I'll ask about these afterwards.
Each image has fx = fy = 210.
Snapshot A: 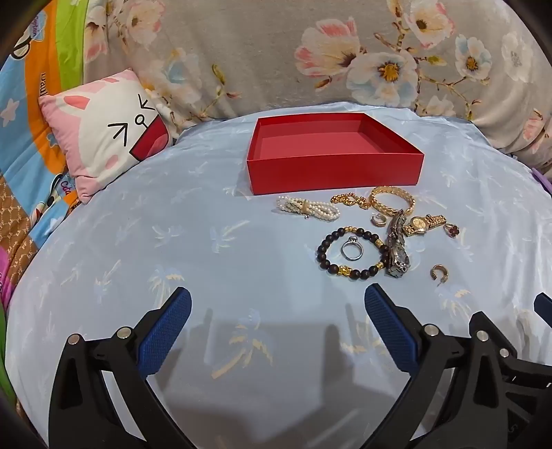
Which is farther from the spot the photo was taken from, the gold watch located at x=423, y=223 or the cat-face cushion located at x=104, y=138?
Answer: The cat-face cushion is further.
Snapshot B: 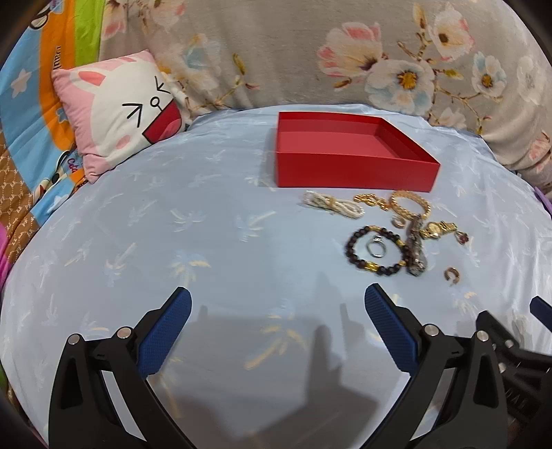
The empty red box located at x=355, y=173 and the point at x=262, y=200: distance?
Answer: Around 12.4 centimetres.
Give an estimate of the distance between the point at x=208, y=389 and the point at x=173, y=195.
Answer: About 24.5 centimetres apart.
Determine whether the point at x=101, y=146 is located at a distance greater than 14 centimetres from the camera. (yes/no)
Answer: Yes.
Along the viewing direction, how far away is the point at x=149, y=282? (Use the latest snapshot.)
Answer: 16.5 centimetres from the camera.
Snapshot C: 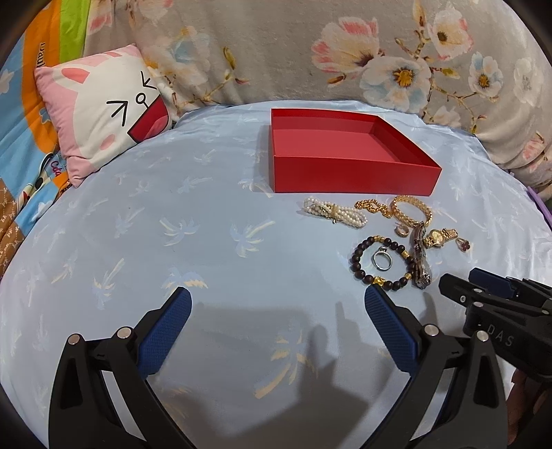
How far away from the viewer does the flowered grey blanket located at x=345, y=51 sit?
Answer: 38.6 centimetres from the camera.
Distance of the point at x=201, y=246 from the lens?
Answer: Roughly 19.3 centimetres from the viewpoint.
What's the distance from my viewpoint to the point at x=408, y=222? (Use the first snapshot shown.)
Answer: Depth: 20.4 centimetres.
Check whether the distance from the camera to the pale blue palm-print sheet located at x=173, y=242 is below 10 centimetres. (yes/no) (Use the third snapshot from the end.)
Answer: No.
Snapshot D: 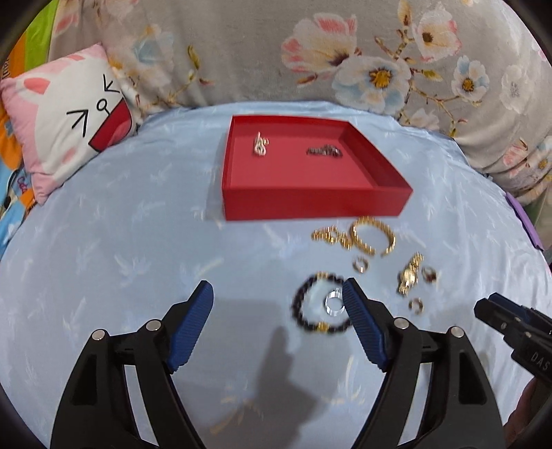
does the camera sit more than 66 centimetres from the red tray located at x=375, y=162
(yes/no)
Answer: No.
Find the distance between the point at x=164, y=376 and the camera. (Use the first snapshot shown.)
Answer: Looks like 10.8 centimetres.
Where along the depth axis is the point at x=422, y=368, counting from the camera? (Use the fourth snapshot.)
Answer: Around 12.7 centimetres.
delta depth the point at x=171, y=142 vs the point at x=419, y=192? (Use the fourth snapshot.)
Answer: The gap is 5.9 centimetres.
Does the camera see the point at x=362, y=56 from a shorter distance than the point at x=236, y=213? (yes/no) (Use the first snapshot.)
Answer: No.
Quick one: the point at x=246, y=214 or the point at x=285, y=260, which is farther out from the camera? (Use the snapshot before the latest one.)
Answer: That would be the point at x=246, y=214.
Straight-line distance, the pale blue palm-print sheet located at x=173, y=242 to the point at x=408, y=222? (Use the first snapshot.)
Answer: Approximately 26.4 centimetres.
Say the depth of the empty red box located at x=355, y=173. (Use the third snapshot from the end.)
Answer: Close to 25.3 centimetres.
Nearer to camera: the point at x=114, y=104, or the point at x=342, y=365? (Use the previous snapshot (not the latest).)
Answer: The point at x=342, y=365.
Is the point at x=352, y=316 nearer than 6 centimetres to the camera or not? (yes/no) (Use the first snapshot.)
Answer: No.
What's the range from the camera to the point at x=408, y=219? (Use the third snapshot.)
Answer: The depth is 21.4 centimetres.
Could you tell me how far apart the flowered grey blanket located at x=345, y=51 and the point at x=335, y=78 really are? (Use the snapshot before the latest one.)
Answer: Approximately 8.5 centimetres.
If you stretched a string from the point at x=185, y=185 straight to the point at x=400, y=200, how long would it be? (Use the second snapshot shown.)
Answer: Just about 30.3 centimetres.
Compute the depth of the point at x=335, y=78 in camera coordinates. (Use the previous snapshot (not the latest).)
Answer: It's roughly 45.6 centimetres from the lens.
